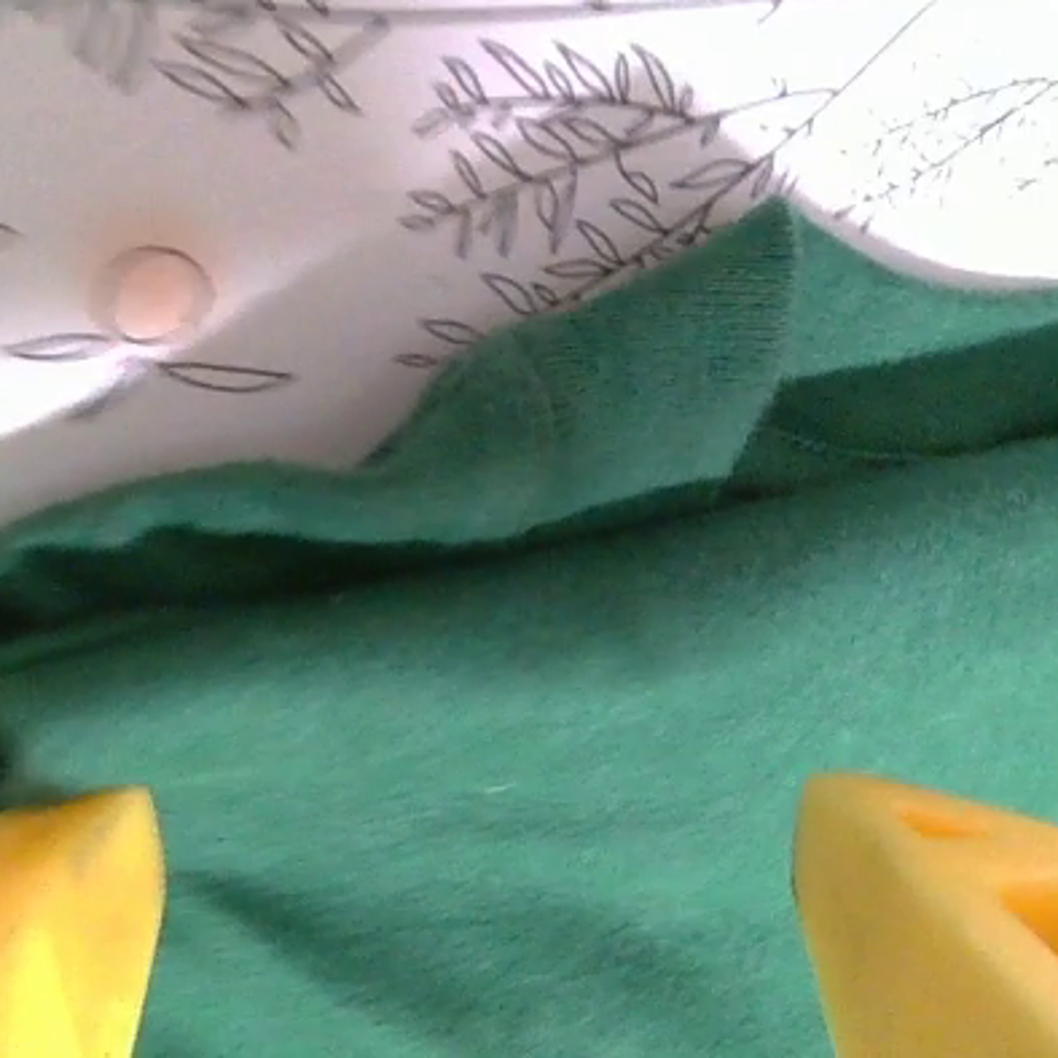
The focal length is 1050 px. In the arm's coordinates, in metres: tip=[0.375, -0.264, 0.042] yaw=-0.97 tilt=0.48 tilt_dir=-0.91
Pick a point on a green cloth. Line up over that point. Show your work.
Green cloth: pixel (476, 710)
Spot straight below the gripper: (445, 780)
Error right in the image ≈ 0.002 m
Error up in the image ≈ 0.011 m
Image right, in the arm's axes = (cos(yaw), sin(yaw)) = (cos(-0.97), sin(-0.97)) = (0.565, -0.825)
Image up, in the arm's axes = (-sin(yaw), cos(yaw)) = (0.825, 0.565)
Move = error right × image right + error up × image up = 0.002 × (0.565, -0.825) + 0.011 × (0.825, 0.565) = (0.010, 0.005) m
Target = tip + move = (0.375, -0.264) + (0.010, 0.005) = (0.385, -0.259) m
Length of the move = √(0.010² + 0.005²) = 0.011 m
Lined up already (within 0.02 m)? 0.011 < 0.02, so yes
